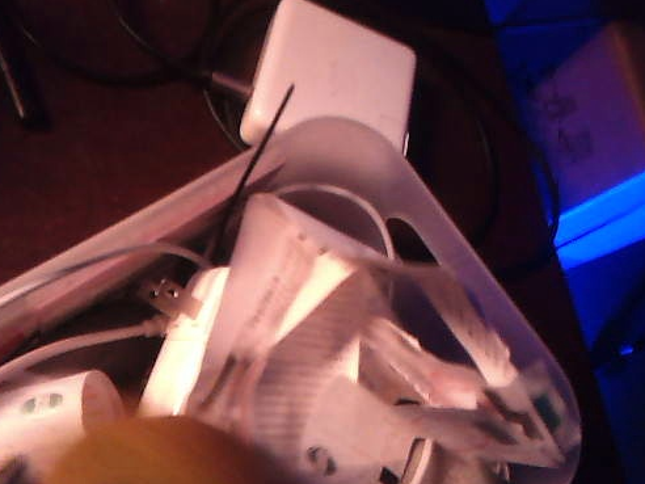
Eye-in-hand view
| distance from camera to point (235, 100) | 11.0 inches. |
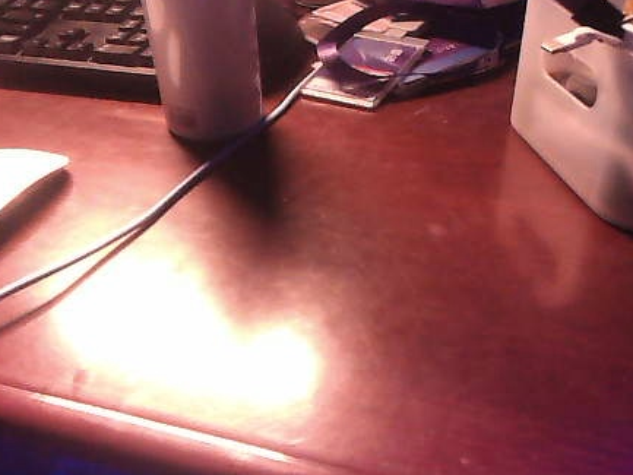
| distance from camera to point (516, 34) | 20.6 inches. |
